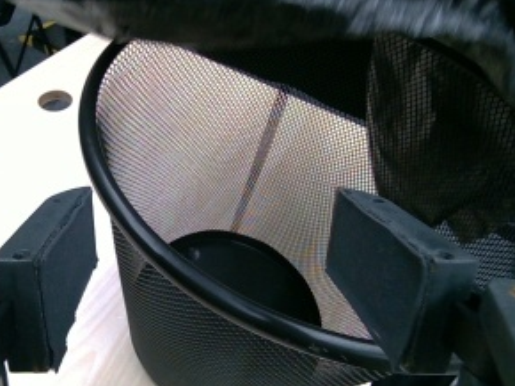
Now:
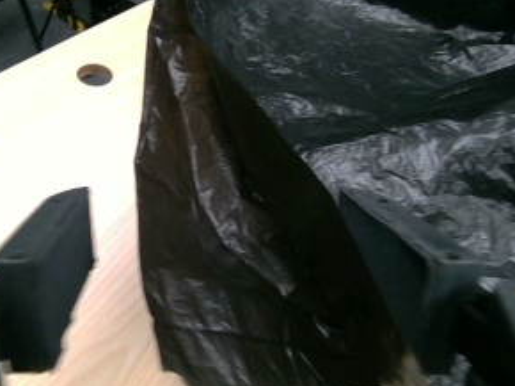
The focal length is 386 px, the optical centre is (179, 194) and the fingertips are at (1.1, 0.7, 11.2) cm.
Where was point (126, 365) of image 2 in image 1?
[95, 368]
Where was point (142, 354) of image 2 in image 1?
[110, 356]
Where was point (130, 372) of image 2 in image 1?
[99, 374]
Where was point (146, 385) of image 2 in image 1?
[114, 385]
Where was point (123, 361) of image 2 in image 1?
[92, 365]
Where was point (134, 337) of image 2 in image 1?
[101, 341]
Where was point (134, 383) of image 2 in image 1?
[103, 384]
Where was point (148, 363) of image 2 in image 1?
[116, 364]
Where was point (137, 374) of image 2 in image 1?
[106, 375]
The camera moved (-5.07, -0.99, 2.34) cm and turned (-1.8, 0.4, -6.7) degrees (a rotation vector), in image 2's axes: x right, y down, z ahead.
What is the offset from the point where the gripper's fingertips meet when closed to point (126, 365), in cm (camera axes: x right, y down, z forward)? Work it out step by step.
In image 1: (95, 368)
Lens distortion: small
Corrected for the turn = (95, 368) rotated by (1.8, -0.4, 6.7) degrees = (74, 343)
Parallax in x = 74 - 126 = -52 px
Pixels from centre = 74 - 179 = -105 px
Depth = (focal length * move right - pixels from centre * move ahead) / parallax = (386 * (-5.07) - (-105) * 2.34) / (-52) = (-1957.02 - (-245.7)) / (-52) = -1711.32 / (-52) = 32.9 cm
Right of the camera = (x - centre x) * depth / focal length = (126 - 179) * 32.9 / 386 = -4.5 cm
Down from the camera = (y - centre y) * depth / focal length = (365 - 194) * 32.9 / 386 = 14.6 cm
Offset = (right, down, depth) - fingertips = (-4.5, 14.6, 32.9) - (1.1, 0.7, 11.2) = (-5.6, 13.9, 21.7) cm
Would the fingertips close on that exact spot? no
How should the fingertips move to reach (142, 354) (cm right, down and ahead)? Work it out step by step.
In image 1: (110, 356)
Lens distortion: small
Corrected for the turn = (110, 356) rotated by (1.8, -0.4, 6.7) degrees = (91, 333)
Parallax in x = 91 - 142 = -51 px
Pixels from centre = 91 - 179 = -88 px
Depth = (focal length * move right - pixels from centre * move ahead) / parallax = (386 * (-5.07) - (-88) * 2.34) / (-51) = (-1957.02 - (-205.92)) / (-51) = -1751.1 / (-51) = 34.3 cm
Right of the camera = (x - centre x) * depth / focal length = (142 - 179) * 34.3 / 386 = -3.3 cm
Down from the camera = (y - centre y) * depth / focal length = (354 - 194) * 34.3 / 386 = 14.2 cm
Offset = (right, down, depth) - fingertips = (-3.3, 14.2, 34.3) - (1.1, 0.7, 11.2) = (-4.4, 13.5, 23.1) cm
Would the fingertips close on that exact spot? no
